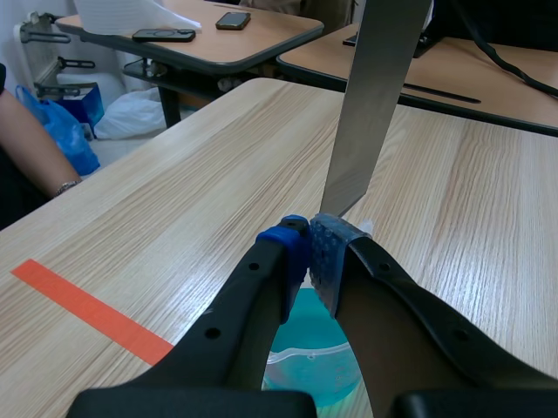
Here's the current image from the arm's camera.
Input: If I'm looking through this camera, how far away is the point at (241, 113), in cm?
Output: The point at (241, 113) sits about 56.4cm away.
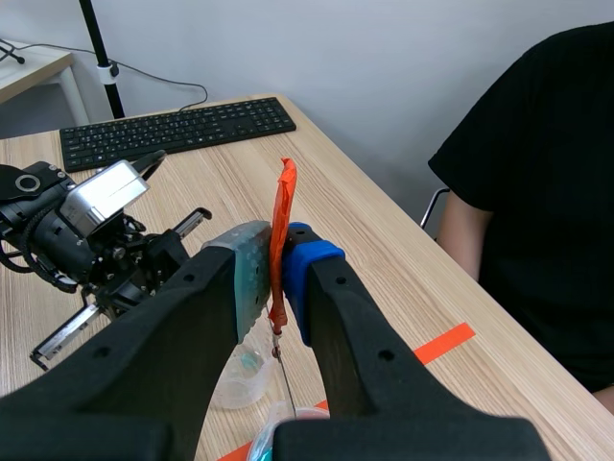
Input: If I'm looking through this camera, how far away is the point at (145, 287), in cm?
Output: The point at (145, 287) sits about 29.4cm away.
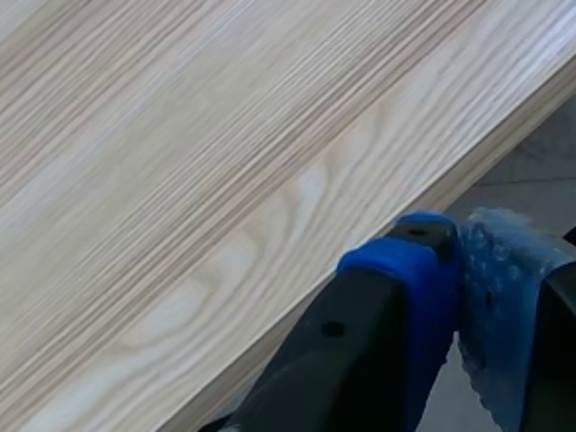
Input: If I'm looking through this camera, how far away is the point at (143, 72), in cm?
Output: The point at (143, 72) sits about 30.4cm away.
